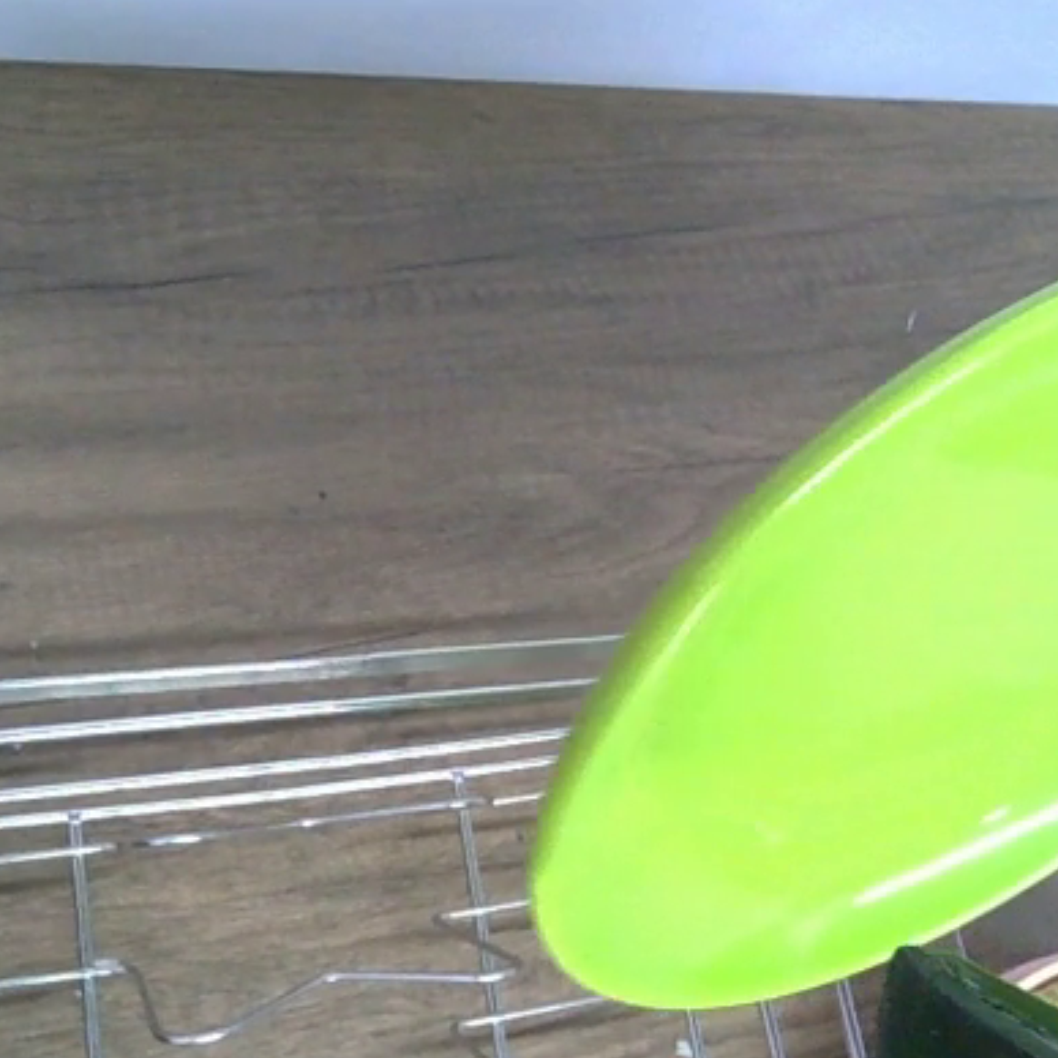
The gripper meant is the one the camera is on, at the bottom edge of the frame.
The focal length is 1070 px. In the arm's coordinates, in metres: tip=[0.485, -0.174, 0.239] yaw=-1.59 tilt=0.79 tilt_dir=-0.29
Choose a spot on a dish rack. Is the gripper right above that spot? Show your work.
Dish rack: at (189, 931)
Spot straight below the gripper: (170, 998)
Offset right in the picture ≈ 0.005 m
Offset up in the picture ≈ 0.019 m
Picture right, in the arm's axes = (cos(yaw), sin(yaw)) = (cos(-1.59), sin(-1.59)) = (-0.019, -1.000)
Picture up, in the arm's axes = (-sin(yaw), cos(yaw)) = (1.000, -0.019)
Move = offset right * picture right + offset up * picture up = 0.005 * (-0.019, -1.000) + 0.019 * (1.000, -0.019) = (0.019, -0.005) m
Target = tip + move = (0.485, -0.174) + (0.019, -0.005) = (0.504, -0.179) m
Distance to move = sqrt(0.019^2 + (-0.005)^2) = 0.01965 m
Lined up (within 0.02 m)? 0.01965 < 0.02, so yes
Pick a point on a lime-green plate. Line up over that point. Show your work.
Lime-green plate: at (947, 653)
Spot straight below the gripper: (170, 998)
Offset right in the picture ≈ 0.099 m
Offset up in the picture ≈ 0.051 m
Picture right, in the arm's axes = (cos(yaw), sin(yaw)) = (cos(-1.59), sin(-1.59)) = (-0.019, -1.000)
Picture up, in the arm's axes = (-sin(yaw), cos(yaw)) = (1.000, -0.019)
Move = offset right * picture right + offset up * picture up = 0.099 * (-0.019, -1.000) + 0.051 * (1.000, -0.019) = (0.049, -0.100) m
Target = tip + move = (0.485, -0.174) + (0.049, -0.100) = (0.534, -0.274) m
Distance to move = sqrt(0.049^2 + (-0.100)^2) = 0.111 m
Lined up before the move (within 0.02 m)? 0.111 >= 0.02, so no
